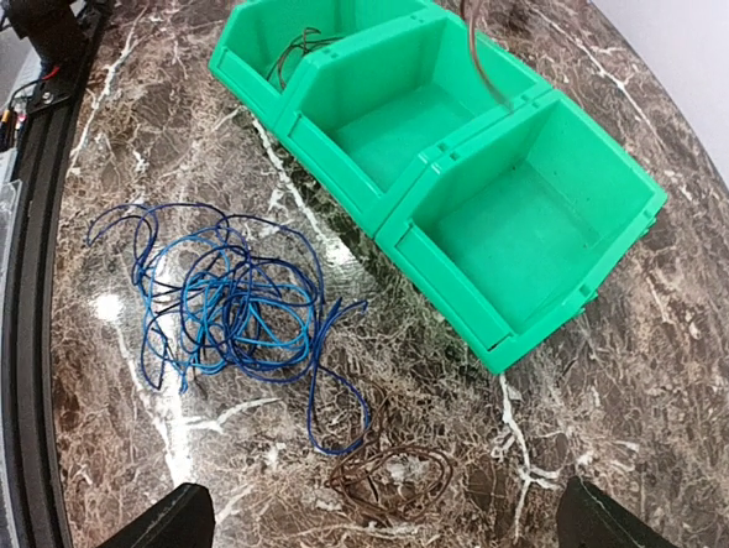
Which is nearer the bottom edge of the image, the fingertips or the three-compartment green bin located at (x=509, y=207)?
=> The fingertips
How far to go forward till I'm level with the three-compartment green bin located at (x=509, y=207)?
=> 265 millimeters
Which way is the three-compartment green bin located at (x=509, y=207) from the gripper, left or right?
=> Right
